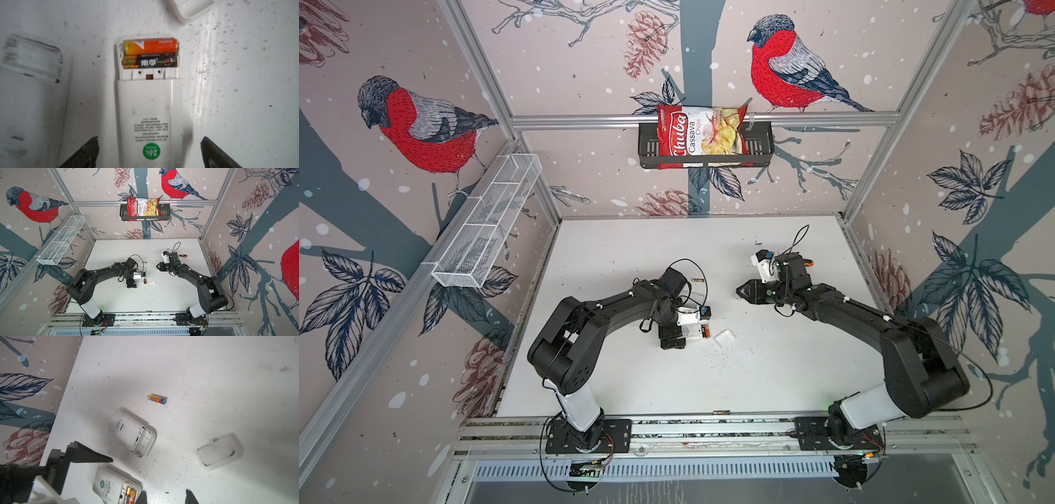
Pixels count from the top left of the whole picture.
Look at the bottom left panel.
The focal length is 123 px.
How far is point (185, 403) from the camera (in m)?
0.211
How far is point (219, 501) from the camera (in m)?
0.158
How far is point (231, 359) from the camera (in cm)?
18.5
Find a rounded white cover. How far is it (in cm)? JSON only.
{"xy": [220, 451], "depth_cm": 16.0}
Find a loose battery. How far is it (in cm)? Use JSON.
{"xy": [157, 399], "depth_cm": 23.5}
